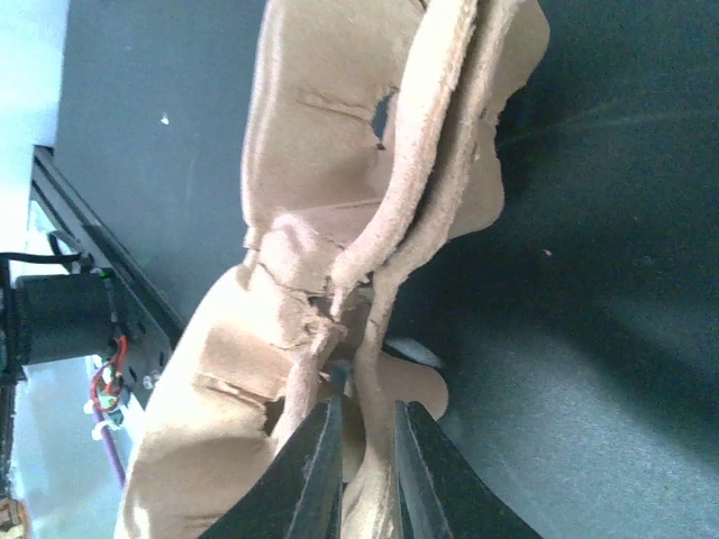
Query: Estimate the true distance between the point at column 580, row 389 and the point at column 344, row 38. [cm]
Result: approximately 12.3cm
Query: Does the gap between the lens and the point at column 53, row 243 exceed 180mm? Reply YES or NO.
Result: YES
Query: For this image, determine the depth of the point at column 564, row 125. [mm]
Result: approximately 127mm
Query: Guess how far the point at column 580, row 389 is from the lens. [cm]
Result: approximately 12.6cm
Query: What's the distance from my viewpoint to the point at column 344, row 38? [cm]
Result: approximately 12.8cm
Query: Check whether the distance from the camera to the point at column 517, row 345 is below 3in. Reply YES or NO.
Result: NO
